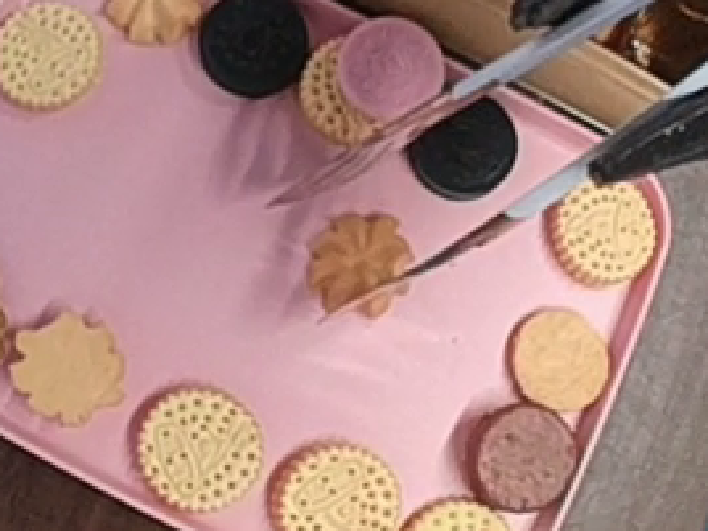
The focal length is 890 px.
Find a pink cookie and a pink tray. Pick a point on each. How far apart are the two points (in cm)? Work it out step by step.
Pink cookie: at (387, 62), depth ≈ 35.9 cm
Pink tray: at (117, 210), depth ≈ 35.8 cm
Gap across the image ≈ 12.5 cm
Depth gap = 35.9 - 35.8 = 0.1 cm
Total distance = √(gap across the image² + depth gap²) = √(12.5² + 0.1²) = 12.5 cm
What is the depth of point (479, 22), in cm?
35.3
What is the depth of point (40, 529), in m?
0.327
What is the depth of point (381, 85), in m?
0.358
